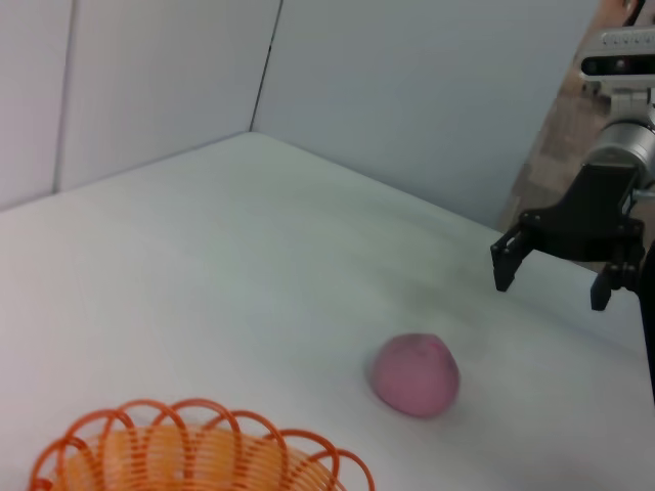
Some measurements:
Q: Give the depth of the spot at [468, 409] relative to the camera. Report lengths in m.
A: ~0.494m
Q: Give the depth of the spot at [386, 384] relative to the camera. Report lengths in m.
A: ~0.462m
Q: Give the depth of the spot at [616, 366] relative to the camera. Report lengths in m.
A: ~0.624m
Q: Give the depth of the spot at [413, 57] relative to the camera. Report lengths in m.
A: ~0.839m
